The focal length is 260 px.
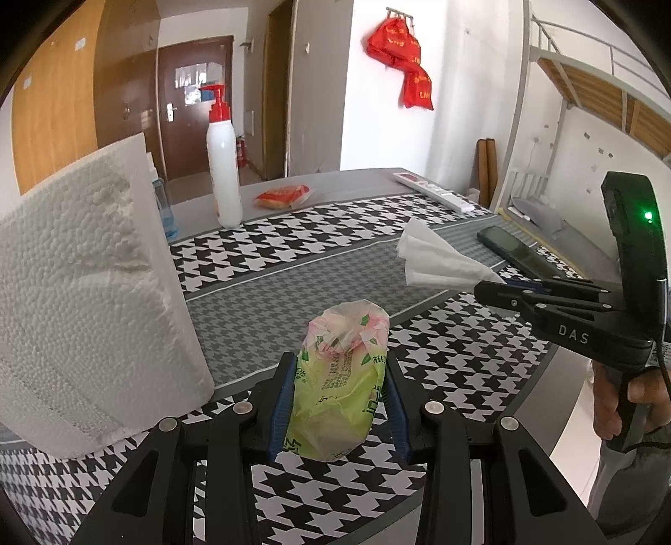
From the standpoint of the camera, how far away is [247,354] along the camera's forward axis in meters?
0.186

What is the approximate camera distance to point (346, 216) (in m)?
0.365

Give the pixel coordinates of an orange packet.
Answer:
(280,197)

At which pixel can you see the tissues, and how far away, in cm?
(436, 259), 18.9 cm

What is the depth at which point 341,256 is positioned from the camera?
0.944ft

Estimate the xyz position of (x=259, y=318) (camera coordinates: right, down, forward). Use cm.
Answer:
(-6.7, 2.3, 21.4)

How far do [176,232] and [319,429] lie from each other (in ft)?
1.146

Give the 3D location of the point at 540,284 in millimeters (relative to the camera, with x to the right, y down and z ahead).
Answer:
(162, -6, 159)

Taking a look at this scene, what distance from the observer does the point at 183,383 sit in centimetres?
12.4

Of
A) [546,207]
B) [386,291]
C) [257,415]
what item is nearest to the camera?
[257,415]

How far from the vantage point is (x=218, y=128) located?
0.242m

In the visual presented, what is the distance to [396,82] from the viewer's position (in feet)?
3.606

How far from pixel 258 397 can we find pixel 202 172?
12.668ft

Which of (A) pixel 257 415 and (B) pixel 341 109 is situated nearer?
(A) pixel 257 415

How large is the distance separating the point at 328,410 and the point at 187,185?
3.415 m

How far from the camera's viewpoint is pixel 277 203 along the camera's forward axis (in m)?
0.362

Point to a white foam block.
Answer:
(88,284)

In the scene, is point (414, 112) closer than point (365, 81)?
No

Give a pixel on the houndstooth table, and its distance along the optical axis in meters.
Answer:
[293, 234], 0.320 meters

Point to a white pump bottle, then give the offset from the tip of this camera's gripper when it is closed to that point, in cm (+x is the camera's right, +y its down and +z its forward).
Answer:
(224, 176), offset (-14.1, -17.8, 14.6)

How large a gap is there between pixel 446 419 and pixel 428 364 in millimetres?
124

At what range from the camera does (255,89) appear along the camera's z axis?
2153 mm
